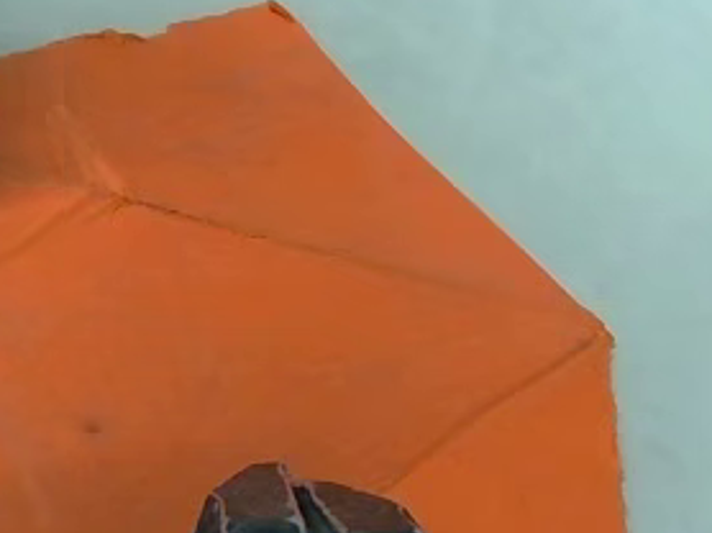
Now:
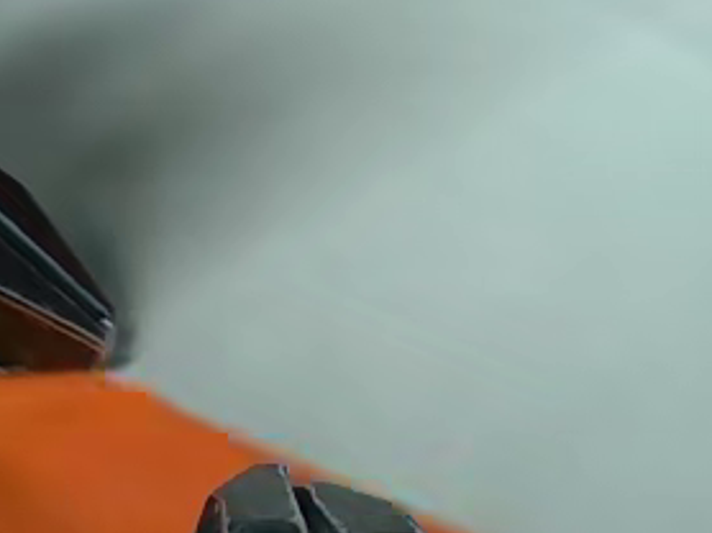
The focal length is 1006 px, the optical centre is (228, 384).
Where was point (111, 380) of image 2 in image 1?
moved
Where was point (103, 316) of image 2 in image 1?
moved
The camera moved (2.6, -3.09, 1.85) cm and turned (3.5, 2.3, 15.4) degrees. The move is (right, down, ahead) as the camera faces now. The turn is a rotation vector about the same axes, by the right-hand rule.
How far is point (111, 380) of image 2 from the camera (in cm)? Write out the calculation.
In image 1: it moved, so can't triangulate
Estimated depth ≈ 12.5 cm
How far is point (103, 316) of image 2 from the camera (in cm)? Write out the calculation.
In image 1: it moved, so can't triangulate
Estimated depth ≈ 12.0 cm
